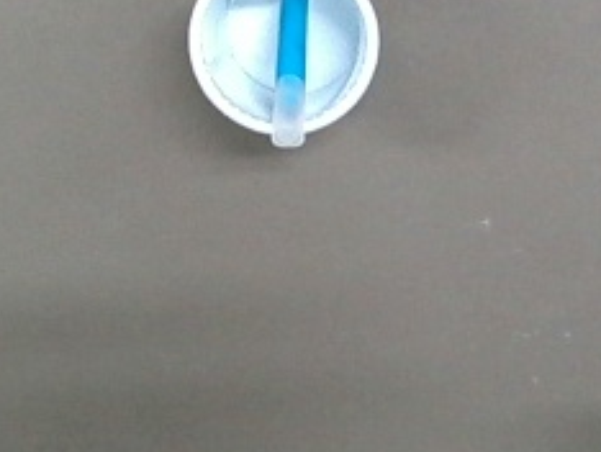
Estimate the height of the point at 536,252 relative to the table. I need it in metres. Approx. 0.000 m.
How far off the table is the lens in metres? Approx. 0.578 m.
